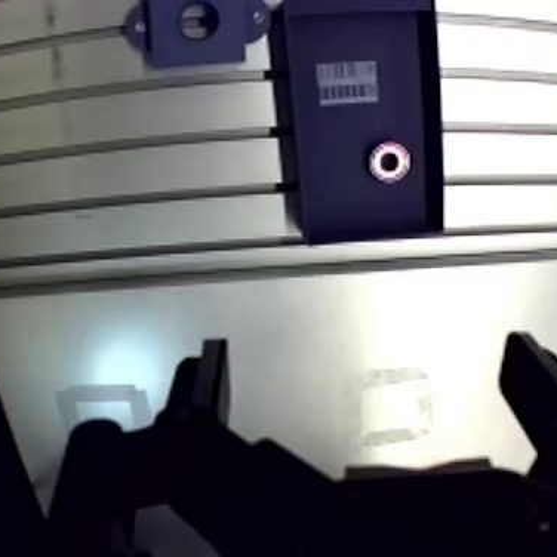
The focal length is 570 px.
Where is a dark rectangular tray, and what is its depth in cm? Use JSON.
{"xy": [362, 200], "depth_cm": 49.6}
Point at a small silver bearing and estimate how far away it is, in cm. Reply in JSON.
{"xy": [390, 162], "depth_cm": 48.2}
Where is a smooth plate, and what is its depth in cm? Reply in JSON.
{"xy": [234, 319], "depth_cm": 53.3}
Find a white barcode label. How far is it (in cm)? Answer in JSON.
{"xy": [347, 83], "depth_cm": 45.5}
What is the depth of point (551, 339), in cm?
56.3
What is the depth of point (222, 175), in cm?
48.9
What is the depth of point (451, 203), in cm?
50.9
